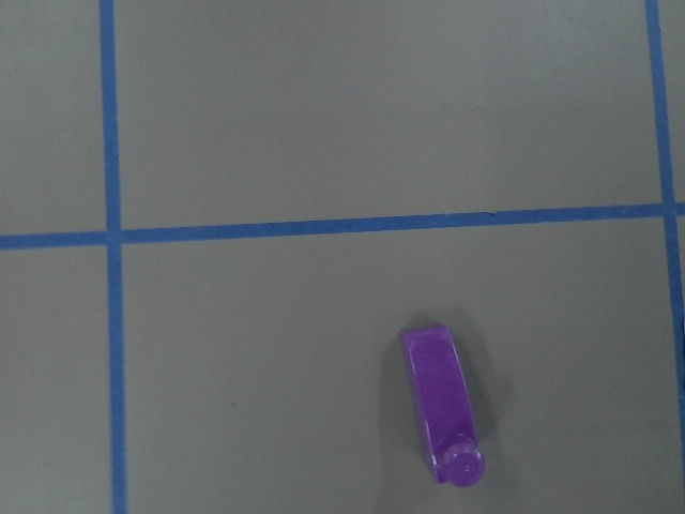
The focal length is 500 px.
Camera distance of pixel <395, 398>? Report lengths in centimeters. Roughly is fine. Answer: Roughly 35 cm.
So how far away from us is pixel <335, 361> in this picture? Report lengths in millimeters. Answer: 346 mm from the camera.
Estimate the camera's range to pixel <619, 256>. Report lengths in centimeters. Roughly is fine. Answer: Roughly 36 cm from the viewpoint.
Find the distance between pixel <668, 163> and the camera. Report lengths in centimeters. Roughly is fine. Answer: 37 cm, roughly.
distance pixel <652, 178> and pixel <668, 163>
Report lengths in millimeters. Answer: Just about 17 mm.
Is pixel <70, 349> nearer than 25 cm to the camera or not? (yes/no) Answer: no
